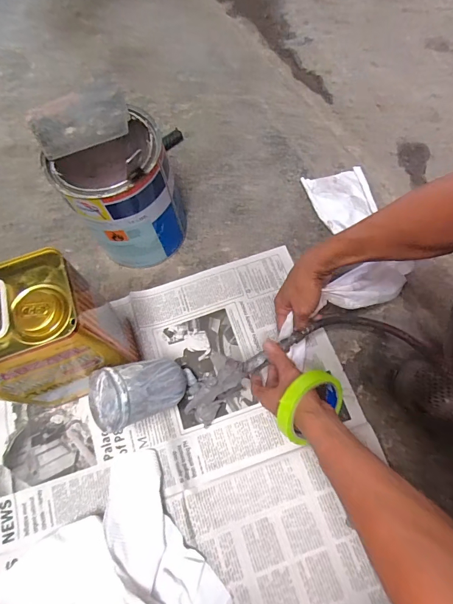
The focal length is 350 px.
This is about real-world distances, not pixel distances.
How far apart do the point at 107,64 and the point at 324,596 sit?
1094 mm

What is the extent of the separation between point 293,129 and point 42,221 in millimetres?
544

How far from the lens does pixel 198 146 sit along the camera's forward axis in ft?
2.414

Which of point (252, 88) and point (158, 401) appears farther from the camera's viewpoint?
point (252, 88)

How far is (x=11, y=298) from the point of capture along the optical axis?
0.359 metres

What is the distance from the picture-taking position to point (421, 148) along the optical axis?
0.757 m

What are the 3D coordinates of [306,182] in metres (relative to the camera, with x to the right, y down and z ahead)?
(0.153, -0.228, 0.677)

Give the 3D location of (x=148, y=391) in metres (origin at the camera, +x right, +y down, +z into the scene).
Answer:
(-0.100, 0.113, 0.450)

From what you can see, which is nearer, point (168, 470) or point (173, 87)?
point (168, 470)

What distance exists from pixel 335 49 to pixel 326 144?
313 mm

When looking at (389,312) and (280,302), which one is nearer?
(280,302)

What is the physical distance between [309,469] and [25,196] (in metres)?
0.720

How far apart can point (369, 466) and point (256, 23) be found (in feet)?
3.477

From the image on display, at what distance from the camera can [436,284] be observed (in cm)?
62.2

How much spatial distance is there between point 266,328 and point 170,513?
12.02 inches

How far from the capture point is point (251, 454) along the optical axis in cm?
52.6

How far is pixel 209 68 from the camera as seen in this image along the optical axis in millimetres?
829

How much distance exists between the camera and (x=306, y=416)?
15.82 inches

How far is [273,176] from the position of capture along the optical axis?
699 mm

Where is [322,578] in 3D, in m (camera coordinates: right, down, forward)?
(0.127, 0.365, 0.468)

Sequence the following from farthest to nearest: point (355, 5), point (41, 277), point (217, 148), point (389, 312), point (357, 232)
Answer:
point (355, 5), point (217, 148), point (389, 312), point (357, 232), point (41, 277)

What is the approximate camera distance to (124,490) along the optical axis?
1.644ft

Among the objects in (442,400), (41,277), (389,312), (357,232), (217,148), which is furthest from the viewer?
(217,148)
